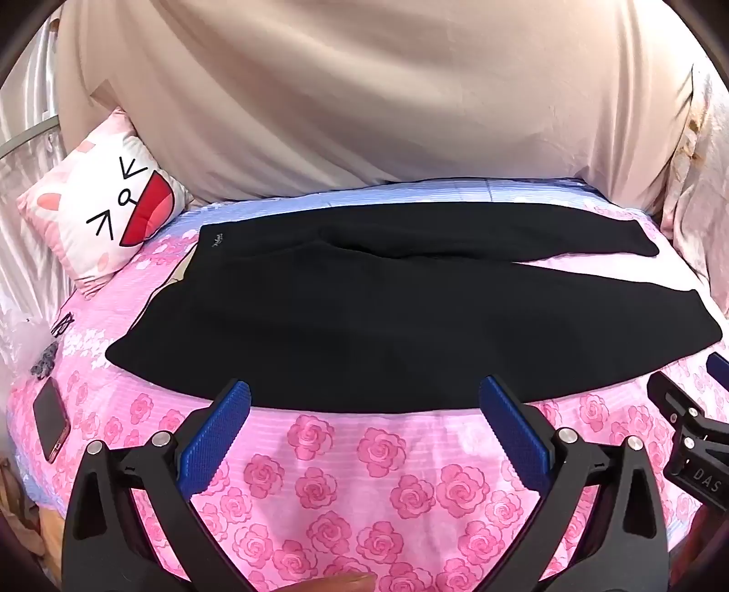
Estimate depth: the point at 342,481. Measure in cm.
16.9 centimetres
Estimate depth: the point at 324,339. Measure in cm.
25.8 centimetres
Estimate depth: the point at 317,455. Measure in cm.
18.6 centimetres
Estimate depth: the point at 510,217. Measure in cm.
39.6 centimetres
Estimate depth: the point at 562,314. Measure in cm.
25.3 centimetres
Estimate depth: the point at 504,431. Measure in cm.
8.6 centimetres
